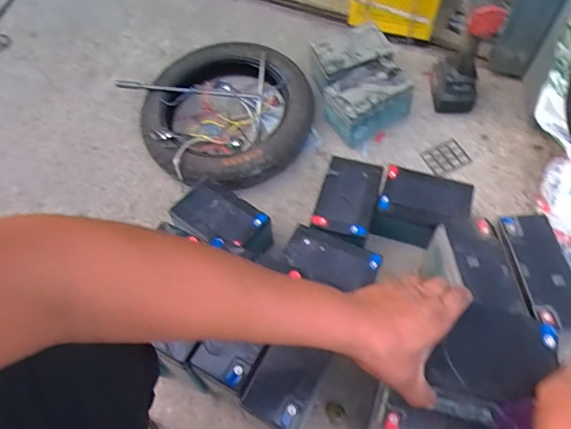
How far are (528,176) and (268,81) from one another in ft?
1.848

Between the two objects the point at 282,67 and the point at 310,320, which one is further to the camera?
the point at 282,67

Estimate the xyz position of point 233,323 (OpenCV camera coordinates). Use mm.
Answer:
(-39, 82, 327)

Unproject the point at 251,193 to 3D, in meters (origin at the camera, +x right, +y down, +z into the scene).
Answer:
(-0.068, -0.041, 0.855)

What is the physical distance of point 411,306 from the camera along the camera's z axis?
0.409 meters

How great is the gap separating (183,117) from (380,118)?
16.75 inches

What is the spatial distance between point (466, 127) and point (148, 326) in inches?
32.73

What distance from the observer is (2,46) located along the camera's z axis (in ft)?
3.587

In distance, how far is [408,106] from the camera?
910 mm

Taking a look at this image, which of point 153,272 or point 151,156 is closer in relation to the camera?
point 153,272

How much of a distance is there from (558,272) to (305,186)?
0.475 m

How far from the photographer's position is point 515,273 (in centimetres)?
58.3

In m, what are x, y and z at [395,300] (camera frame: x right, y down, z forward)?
(0.102, 0.080, 0.405)

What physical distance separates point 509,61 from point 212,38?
27.01 inches

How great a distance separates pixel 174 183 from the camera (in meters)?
0.884

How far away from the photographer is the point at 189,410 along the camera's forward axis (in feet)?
2.184

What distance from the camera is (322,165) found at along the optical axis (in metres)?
0.910

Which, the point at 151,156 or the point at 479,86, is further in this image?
the point at 479,86

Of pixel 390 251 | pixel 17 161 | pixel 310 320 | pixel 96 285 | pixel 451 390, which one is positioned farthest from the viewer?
pixel 17 161

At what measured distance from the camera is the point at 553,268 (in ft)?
1.926

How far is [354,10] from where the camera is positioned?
1.004 m

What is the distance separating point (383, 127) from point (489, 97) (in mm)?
249

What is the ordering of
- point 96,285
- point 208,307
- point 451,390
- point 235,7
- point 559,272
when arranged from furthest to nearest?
1. point 235,7
2. point 559,272
3. point 451,390
4. point 208,307
5. point 96,285
